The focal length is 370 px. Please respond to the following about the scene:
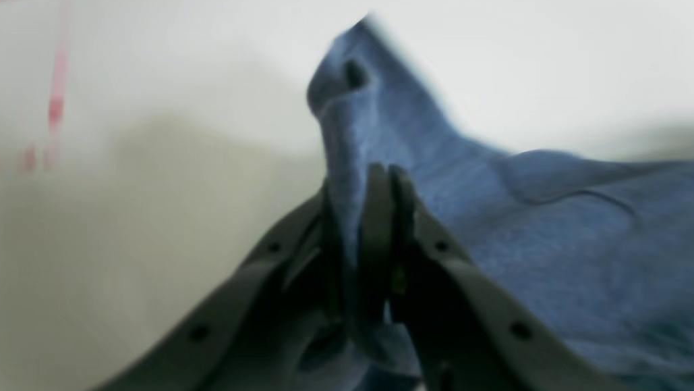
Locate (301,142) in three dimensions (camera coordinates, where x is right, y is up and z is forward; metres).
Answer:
(-0.034, 0.041, 0.288)

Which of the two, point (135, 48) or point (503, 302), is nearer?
point (503, 302)

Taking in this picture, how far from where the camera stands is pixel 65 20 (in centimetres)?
32.0

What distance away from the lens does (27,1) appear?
0.33 metres

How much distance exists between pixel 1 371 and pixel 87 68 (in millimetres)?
225

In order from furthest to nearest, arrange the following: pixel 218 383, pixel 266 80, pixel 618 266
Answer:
pixel 266 80 → pixel 618 266 → pixel 218 383

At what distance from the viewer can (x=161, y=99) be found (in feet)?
0.98

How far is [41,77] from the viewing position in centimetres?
30.3

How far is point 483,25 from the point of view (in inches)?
12.93

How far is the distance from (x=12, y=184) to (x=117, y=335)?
0.458ft

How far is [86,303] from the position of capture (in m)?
0.25

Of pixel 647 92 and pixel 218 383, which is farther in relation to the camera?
pixel 647 92

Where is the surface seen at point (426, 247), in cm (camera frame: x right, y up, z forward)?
(1.9, -1.2, 8.5)

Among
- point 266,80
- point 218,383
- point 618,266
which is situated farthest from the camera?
point 266,80

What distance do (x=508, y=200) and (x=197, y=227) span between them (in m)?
0.22

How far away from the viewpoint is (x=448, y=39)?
0.32 m

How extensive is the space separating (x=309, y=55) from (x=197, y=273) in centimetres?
19.5

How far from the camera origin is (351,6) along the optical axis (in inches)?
13.08

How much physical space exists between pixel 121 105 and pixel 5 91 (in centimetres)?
9.2

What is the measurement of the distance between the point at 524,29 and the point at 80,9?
38.5 centimetres

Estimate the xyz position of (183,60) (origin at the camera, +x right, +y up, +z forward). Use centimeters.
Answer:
(-13.2, 11.0, 31.0)

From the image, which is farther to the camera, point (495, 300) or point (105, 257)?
point (105, 257)

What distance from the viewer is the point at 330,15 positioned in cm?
32.8
